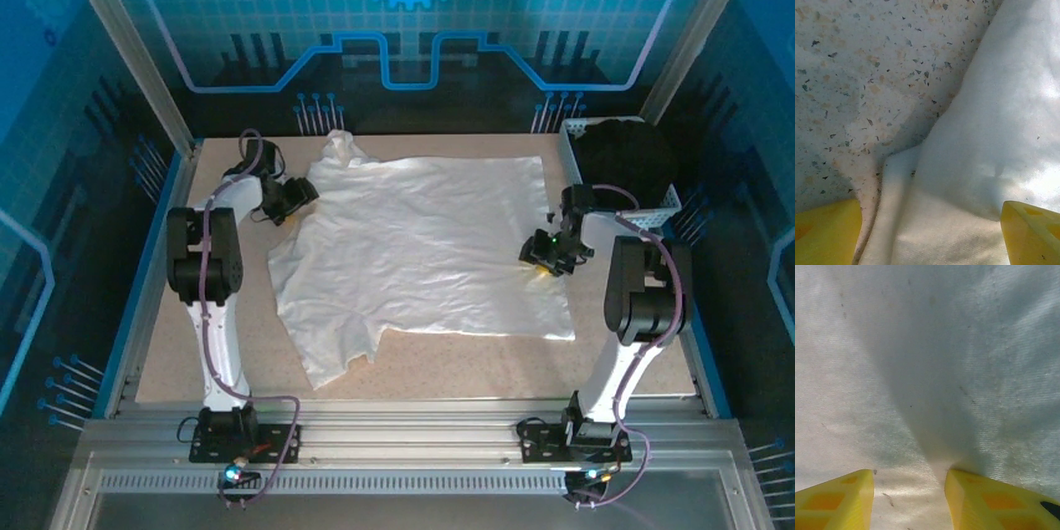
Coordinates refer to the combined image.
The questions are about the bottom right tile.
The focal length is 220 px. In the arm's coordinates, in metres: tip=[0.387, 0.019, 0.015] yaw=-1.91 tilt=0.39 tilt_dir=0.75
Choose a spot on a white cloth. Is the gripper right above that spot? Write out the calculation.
White cloth: at (912, 375)
Where the gripper would land: (914, 474)
Error right in the image ≈ 0.000 m
Error up in the image ≈ 0.045 m
Image right, in the arm's axes = (cos(yaw), sin(yaw)) = (cos(-1.91), sin(-1.91)) = (-0.333, -0.943)
Image up, in the arm's axes = (-sin(yaw), cos(yaw)) = (0.943, -0.333)
Move = error right · image right + error up · image up = 0.000 · (-0.333, -0.943) + 0.045 · (0.943, -0.333) = (0.042, -0.015) m
Target = tip + move = (0.387, 0.019) + (0.042, -0.015) = (0.429, 0.004) m
Length of the move = √(0.042² + (-0.015)²) = 0.045 m
Lined up (within 0.02 m)? 0.045 ≥ 0.02, so no
